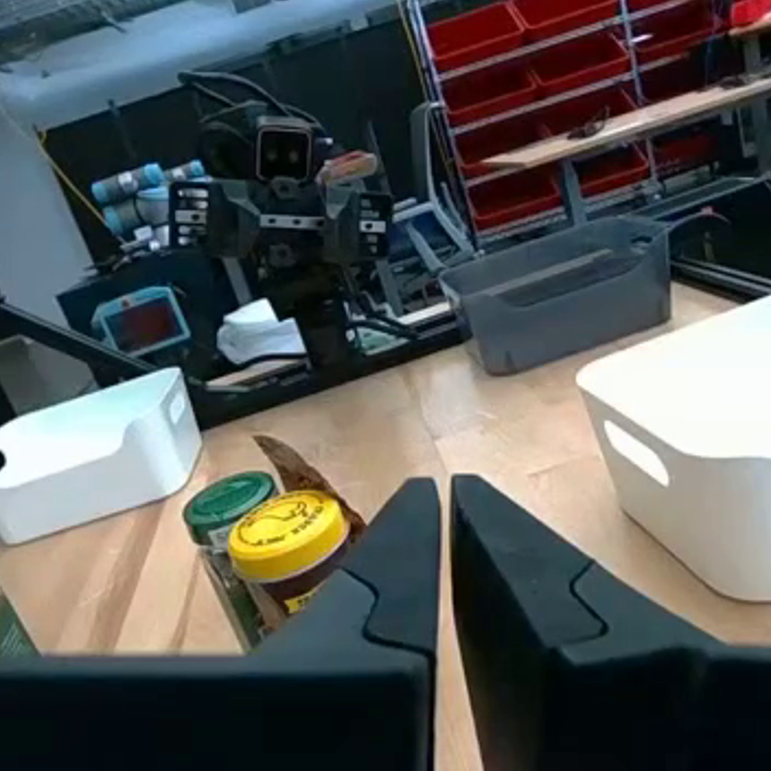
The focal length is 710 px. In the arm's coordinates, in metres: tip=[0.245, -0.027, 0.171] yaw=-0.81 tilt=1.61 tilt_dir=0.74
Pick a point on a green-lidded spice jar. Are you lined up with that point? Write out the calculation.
Green-lidded spice jar: pixel (244, 489)
Where the gripper would land, going straight down: below the picture
Offset right in the picture ≈ -0.097 m
Offset up in the picture ≈ 0.200 m
Picture right, in the arm's axes = (cos(yaw), sin(yaw)) = (cos(-0.81), sin(-0.81)) = (0.689, -0.724)
Picture up, in the arm's axes = (-sin(yaw), cos(yaw)) = (0.724, 0.689)
Move = offset right × picture right + offset up × picture up = -0.097 × (0.689, -0.724) + 0.200 × (0.724, 0.689) = (0.078, 0.208) m
Target = tip + move = (0.245, -0.027) + (0.078, 0.208) = (0.323, 0.181) m
Length of the move = √(0.078² + 0.208²) = 0.222 m
Lined up (within 0.02 m)? 0.222 ≥ 0.02, so no
